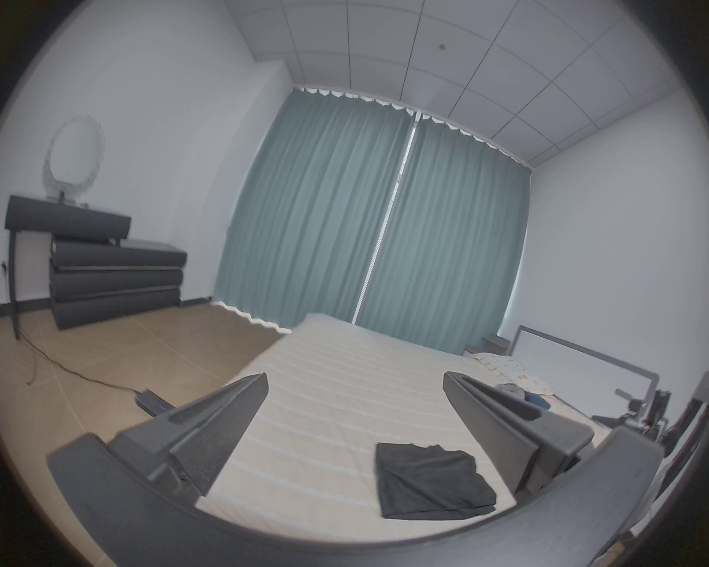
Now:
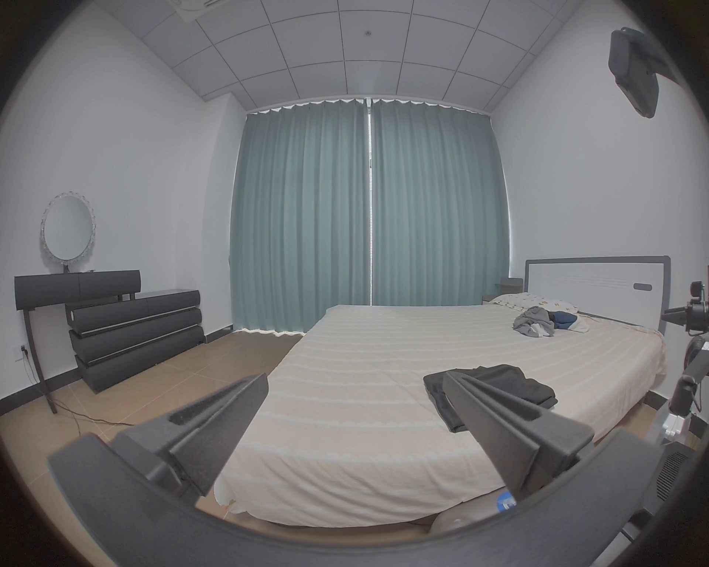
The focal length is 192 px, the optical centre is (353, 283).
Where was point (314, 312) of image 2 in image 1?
[295, 310]
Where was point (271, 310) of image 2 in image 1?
[254, 294]
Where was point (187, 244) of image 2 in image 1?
[189, 202]
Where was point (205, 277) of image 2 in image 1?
[198, 240]
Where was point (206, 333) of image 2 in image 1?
[183, 298]
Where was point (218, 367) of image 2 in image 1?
[182, 340]
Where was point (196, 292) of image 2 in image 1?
[184, 255]
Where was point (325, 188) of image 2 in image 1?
[346, 189]
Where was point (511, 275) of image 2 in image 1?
[500, 333]
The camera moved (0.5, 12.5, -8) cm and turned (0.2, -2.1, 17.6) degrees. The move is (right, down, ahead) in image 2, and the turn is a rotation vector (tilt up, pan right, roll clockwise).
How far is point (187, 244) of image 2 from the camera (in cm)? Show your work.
Match in image 1: (189, 202)
Lens distortion: too large to triangulate
Depth ≈ 154.0 cm
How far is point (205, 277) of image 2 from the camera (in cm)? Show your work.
Match in image 1: (198, 240)
Lens distortion: too large to triangulate
Depth ≈ 163.5 cm
